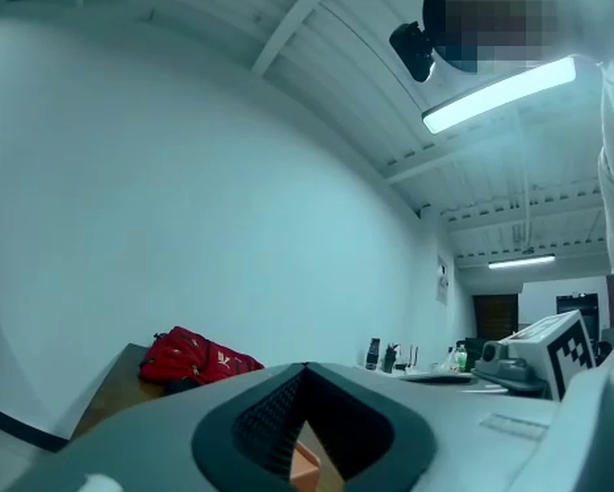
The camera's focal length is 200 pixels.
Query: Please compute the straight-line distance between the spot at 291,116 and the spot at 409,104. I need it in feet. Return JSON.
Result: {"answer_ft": 3.3}
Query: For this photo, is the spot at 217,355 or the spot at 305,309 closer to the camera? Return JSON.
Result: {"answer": "spot at 217,355"}
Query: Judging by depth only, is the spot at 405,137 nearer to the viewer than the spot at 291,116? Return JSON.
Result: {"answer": false}
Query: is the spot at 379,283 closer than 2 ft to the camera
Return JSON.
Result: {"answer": false}
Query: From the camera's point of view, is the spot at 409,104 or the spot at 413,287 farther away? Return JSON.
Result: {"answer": "spot at 413,287"}
